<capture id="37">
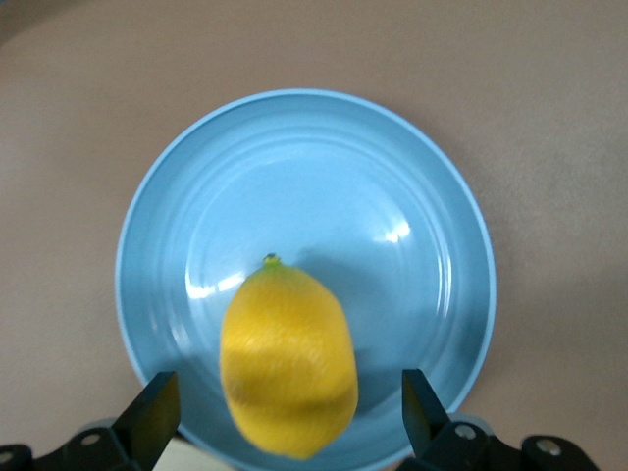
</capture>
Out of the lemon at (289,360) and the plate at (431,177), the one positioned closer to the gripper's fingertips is the lemon.
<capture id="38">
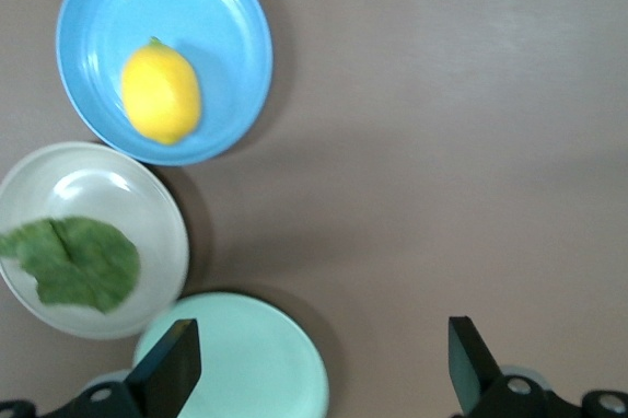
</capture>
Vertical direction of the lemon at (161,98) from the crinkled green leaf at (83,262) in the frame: up
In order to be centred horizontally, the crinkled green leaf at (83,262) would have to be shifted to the right.
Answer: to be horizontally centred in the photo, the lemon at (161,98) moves right.
